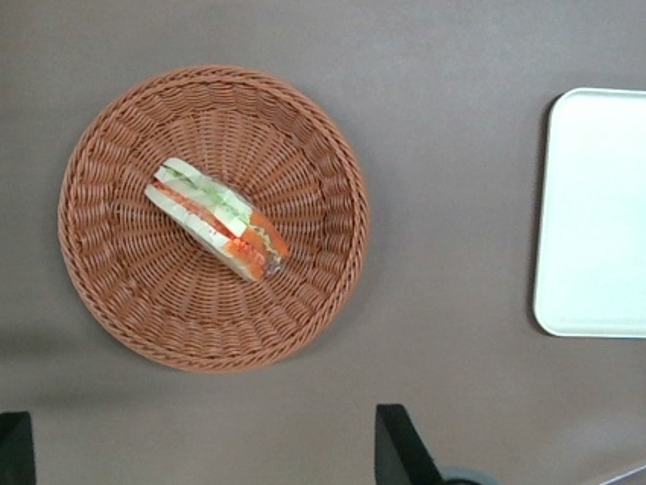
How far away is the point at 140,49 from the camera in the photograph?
0.575 m

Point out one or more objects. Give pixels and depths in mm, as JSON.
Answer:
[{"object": "basket", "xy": [213, 323], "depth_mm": 605}, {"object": "tray", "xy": [616, 225], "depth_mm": 656}, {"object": "sandwich", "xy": [218, 216], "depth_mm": 496}]

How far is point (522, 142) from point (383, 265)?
0.196 metres

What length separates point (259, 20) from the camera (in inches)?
22.99

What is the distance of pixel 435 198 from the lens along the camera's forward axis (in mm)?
632

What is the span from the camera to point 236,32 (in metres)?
0.583

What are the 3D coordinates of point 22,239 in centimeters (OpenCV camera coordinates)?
(-31.1, -0.3, 58.8)

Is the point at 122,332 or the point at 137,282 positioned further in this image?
the point at 137,282

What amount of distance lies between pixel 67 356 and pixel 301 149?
32.8 cm

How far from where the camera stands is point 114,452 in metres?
0.631

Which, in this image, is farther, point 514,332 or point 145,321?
point 514,332

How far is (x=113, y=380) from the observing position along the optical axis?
0.620 m

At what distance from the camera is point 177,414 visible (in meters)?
0.633

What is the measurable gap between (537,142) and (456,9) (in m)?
0.163

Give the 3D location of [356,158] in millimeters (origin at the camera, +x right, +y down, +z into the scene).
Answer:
(34, -87, 616)

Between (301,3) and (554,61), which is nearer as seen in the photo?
(301,3)

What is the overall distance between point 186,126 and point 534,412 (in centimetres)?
49.1

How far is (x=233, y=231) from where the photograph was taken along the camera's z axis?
484 mm
